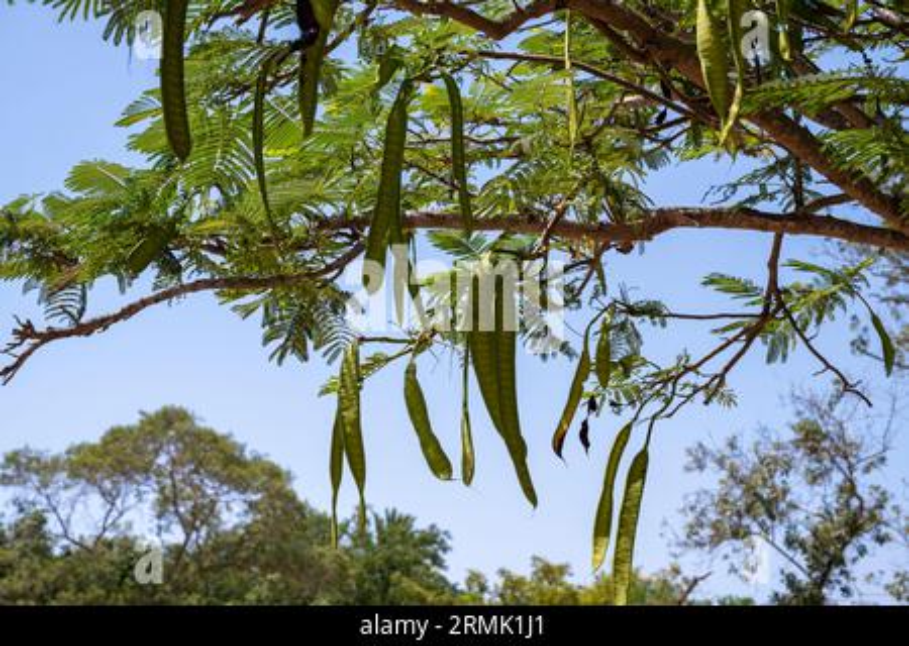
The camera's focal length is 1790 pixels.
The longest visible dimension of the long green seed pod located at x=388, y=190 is 0.35 meters.
